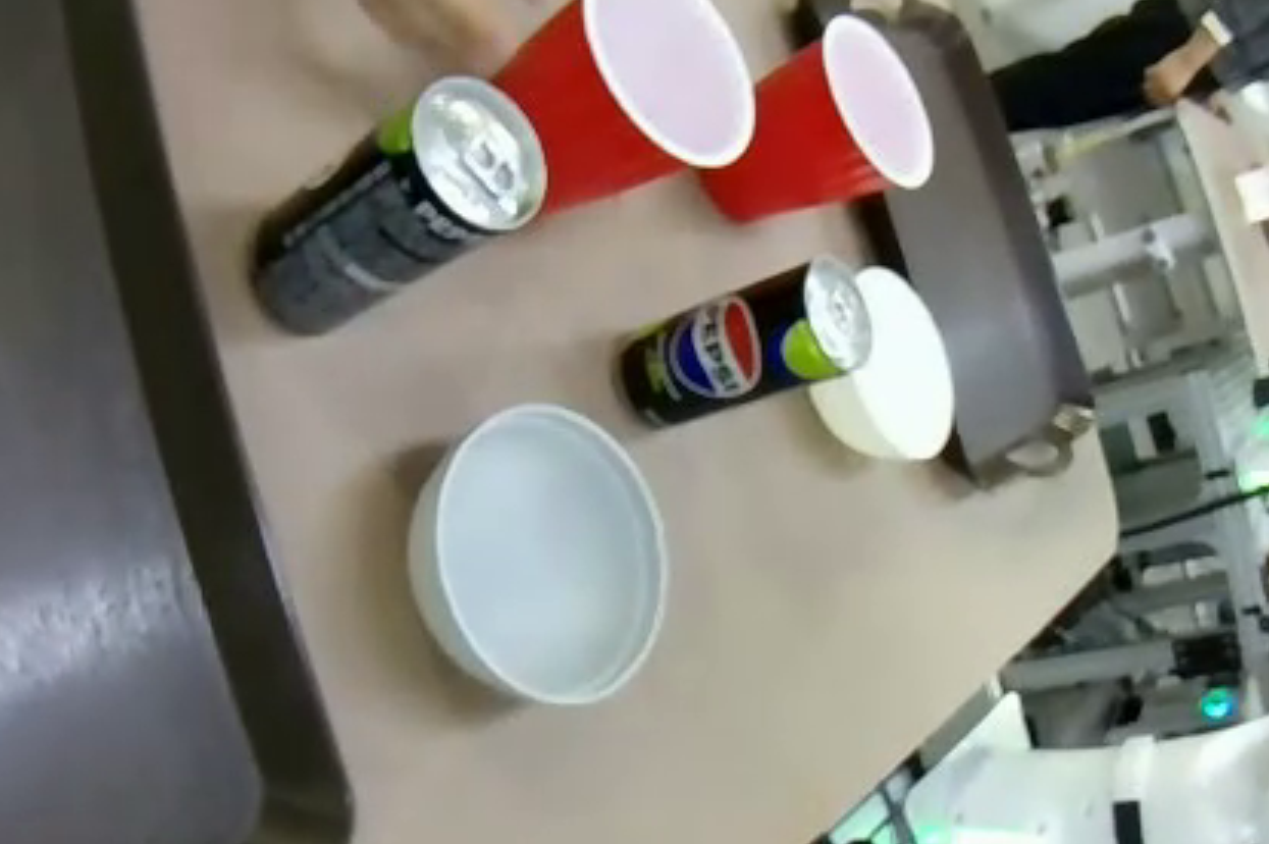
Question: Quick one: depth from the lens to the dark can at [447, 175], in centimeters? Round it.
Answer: The dark can at [447, 175] sits about 33 cm away.

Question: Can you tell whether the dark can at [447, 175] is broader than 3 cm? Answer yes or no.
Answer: Yes

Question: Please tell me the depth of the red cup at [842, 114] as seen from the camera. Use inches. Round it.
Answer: Its depth is about 21 in.

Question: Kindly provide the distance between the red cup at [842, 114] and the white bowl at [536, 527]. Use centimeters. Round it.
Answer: Best guess: 26 cm.

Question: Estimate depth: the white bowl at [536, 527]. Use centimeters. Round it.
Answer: The depth is 46 cm.

